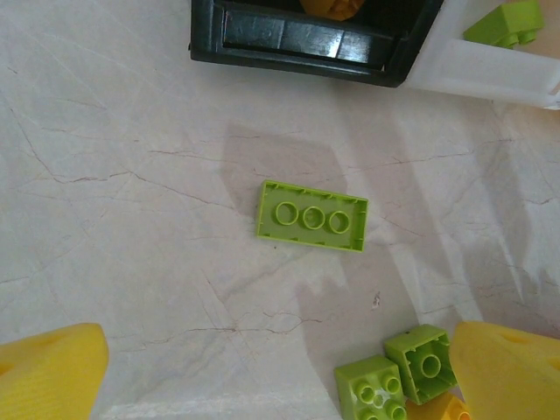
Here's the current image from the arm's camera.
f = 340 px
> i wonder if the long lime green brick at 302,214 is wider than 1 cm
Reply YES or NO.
YES
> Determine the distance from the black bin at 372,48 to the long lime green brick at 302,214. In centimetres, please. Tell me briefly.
Best guess: 9.7 cm.
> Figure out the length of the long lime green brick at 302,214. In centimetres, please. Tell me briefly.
6.4 cm.
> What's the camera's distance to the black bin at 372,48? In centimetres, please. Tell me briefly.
The camera is 18.2 cm from the black bin at 372,48.
